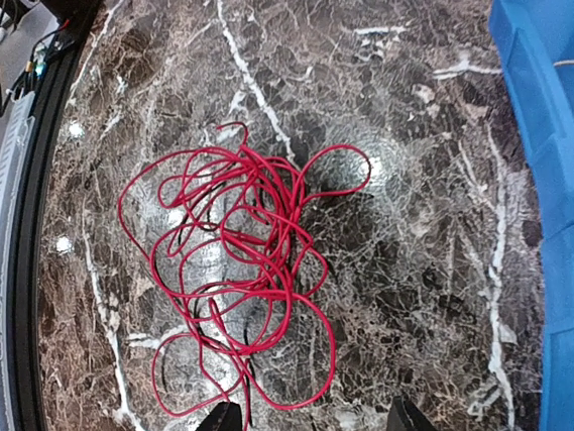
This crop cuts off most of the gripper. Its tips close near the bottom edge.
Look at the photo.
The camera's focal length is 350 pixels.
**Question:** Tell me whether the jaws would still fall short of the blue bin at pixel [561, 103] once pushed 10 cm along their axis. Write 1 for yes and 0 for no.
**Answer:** 0

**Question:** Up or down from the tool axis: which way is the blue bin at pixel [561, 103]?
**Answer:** Up.

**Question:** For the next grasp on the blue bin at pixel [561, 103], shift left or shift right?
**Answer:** Right.

